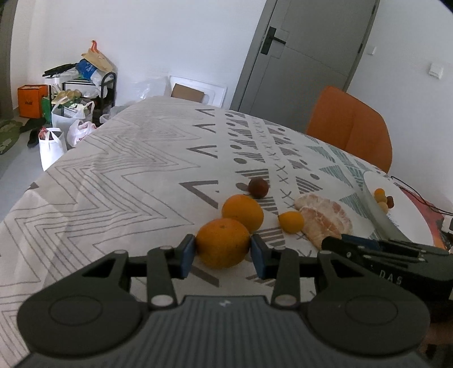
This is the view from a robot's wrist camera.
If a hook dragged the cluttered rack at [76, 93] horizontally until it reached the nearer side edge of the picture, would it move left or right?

left

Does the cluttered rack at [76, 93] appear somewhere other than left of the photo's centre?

no

